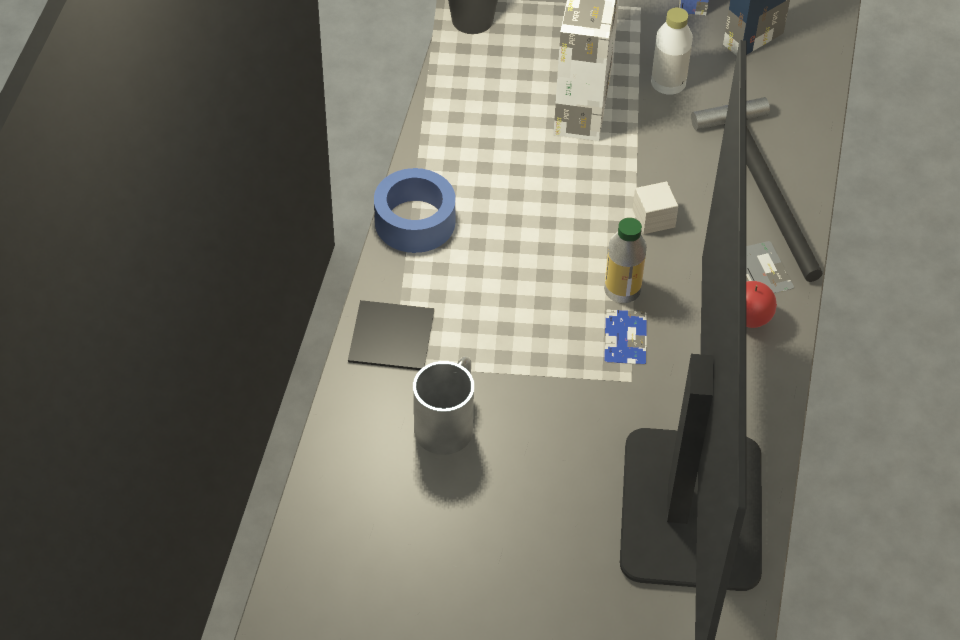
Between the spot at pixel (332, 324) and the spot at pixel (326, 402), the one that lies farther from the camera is the spot at pixel (332, 324).
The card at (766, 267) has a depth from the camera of 2.6 m.
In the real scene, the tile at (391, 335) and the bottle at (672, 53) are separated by 0.6 m, point to point.
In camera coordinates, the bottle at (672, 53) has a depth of 2.7 m.
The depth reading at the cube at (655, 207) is 2.6 m.
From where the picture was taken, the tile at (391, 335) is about 2.5 m away.
